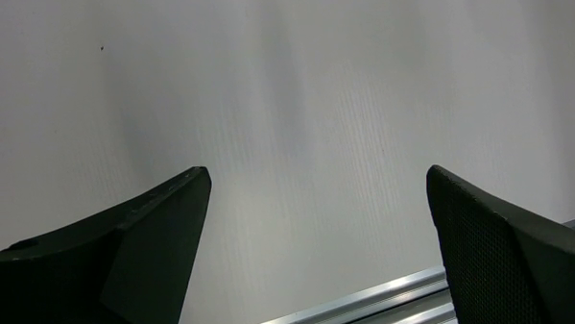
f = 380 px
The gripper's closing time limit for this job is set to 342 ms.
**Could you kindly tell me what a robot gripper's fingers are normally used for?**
Grasping and holding objects.

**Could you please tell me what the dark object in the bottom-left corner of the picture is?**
It appears to be one of the gripper's black fingers.

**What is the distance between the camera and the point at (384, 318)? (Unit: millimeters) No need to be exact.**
364 millimetres

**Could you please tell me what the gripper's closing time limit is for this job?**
342 ms.

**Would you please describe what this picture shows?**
Two dark gripper fingers reach in from the lower corners over a plain, pale grey surface, with shiny metallic strips along the bottom edge.

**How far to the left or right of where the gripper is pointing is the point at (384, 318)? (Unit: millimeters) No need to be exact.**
70 millimetres right

